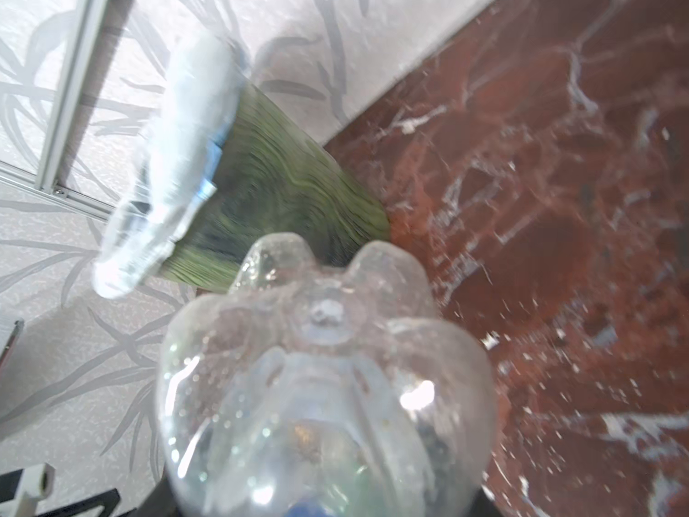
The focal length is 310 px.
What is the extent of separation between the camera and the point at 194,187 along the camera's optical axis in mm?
209

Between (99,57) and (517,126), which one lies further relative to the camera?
(99,57)

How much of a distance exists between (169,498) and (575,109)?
39.0cm

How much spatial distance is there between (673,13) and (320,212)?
32.8 cm

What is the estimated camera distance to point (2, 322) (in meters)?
0.500

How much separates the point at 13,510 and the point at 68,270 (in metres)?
0.536

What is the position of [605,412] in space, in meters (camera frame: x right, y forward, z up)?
(0.176, 0.231, -0.098)

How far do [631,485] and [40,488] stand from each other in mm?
538

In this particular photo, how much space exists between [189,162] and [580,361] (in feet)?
1.028

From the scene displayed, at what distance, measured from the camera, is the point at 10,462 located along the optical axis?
51.0 centimetres

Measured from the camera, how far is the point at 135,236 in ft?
0.714

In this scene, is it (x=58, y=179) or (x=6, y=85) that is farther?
(x=58, y=179)

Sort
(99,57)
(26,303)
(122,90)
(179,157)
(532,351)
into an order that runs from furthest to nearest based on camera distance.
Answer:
(26,303)
(122,90)
(99,57)
(532,351)
(179,157)

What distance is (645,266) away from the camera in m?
0.242

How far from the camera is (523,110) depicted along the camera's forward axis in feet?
1.117

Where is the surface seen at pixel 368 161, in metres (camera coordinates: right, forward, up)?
(0.034, 0.485, 0.141)

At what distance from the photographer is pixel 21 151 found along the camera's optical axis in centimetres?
58.6

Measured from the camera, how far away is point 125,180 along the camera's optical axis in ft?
2.228

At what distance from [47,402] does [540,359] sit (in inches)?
33.28

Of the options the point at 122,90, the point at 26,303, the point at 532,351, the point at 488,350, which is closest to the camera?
the point at 532,351

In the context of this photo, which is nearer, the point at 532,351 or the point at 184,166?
the point at 184,166

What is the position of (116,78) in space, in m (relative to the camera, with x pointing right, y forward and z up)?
(-0.397, 0.495, 0.293)

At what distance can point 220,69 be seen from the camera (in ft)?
0.702
